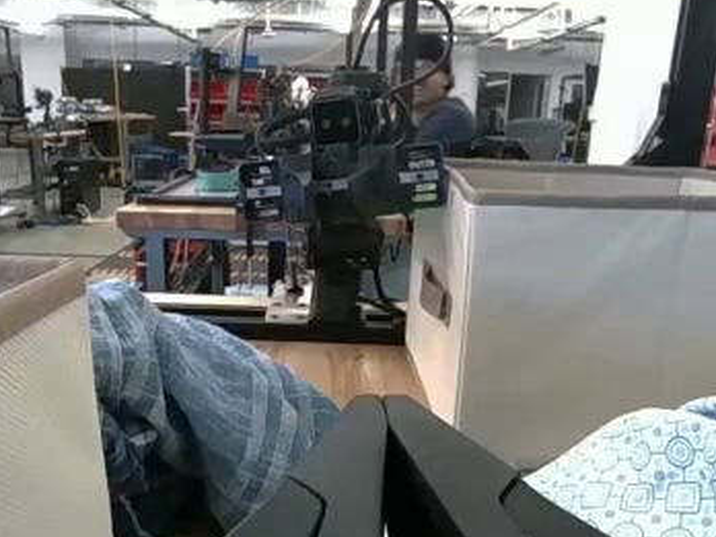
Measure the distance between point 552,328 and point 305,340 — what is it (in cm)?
38.5

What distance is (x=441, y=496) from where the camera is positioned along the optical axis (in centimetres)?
6.9

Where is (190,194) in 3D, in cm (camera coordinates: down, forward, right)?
(-23.8, 215.7, -54.5)

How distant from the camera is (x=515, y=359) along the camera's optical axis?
18.41 inches

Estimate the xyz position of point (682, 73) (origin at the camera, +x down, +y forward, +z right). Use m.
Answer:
(-0.202, 0.720, 0.337)

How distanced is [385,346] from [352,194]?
260 mm

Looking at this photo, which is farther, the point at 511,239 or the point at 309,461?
the point at 511,239

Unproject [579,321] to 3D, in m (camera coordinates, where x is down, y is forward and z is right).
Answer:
(0.037, 0.459, 0.150)

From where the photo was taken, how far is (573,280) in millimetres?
452

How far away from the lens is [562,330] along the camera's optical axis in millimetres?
461

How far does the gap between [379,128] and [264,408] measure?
341mm

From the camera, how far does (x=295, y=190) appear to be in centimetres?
59.3

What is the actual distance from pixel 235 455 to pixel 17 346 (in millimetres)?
198

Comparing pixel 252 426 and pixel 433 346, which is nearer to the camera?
pixel 252 426

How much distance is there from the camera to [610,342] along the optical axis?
46.3 centimetres

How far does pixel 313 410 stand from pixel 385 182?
246 mm

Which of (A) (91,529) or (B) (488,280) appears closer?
(A) (91,529)

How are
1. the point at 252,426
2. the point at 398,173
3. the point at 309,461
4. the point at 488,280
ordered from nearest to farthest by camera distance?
the point at 309,461 < the point at 252,426 < the point at 488,280 < the point at 398,173

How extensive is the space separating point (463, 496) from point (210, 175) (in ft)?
7.578

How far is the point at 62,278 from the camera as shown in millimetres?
195

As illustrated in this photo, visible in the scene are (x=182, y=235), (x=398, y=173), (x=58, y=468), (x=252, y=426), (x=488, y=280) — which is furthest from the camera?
(x=182, y=235)

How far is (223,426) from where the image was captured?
13.84 inches

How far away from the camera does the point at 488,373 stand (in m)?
0.472
